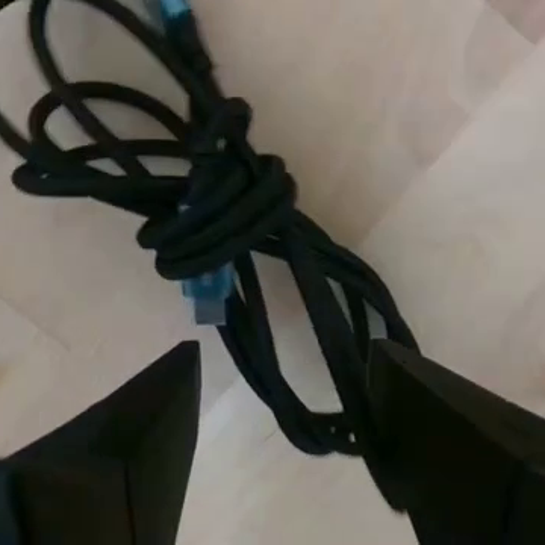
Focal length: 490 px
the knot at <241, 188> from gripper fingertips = 4 cm
